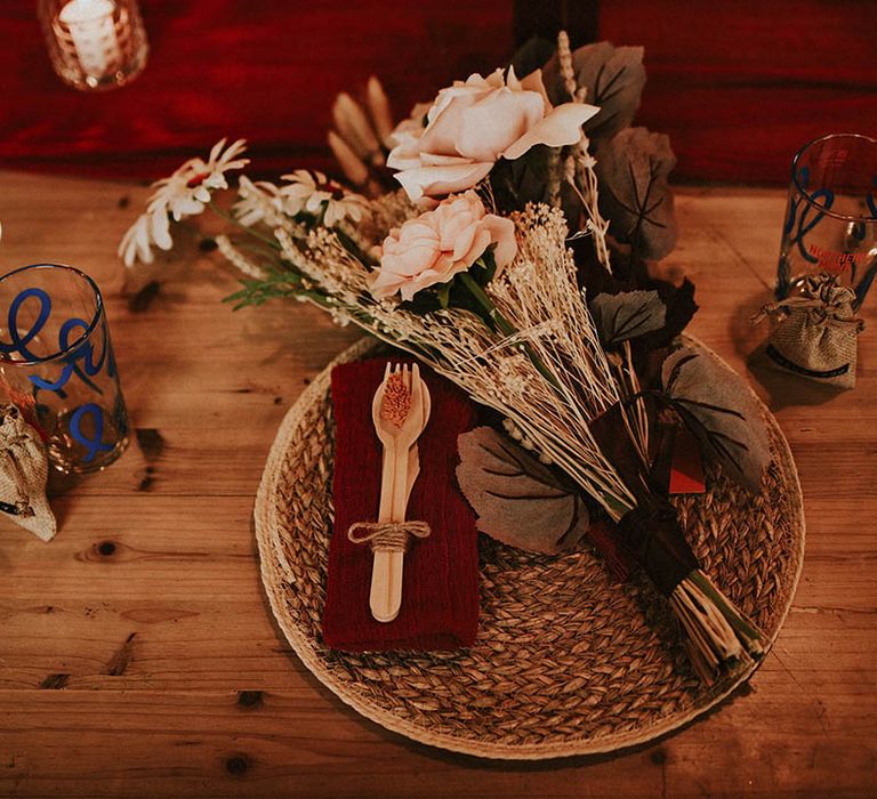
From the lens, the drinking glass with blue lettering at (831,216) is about 93.9cm away.
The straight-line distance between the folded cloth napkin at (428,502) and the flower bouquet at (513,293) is 14.5cm.
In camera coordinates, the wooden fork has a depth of 91.5cm.
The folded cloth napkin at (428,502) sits 91.0cm from the camera.
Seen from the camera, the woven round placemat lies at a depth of 89.9cm.
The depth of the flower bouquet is 94.4cm.
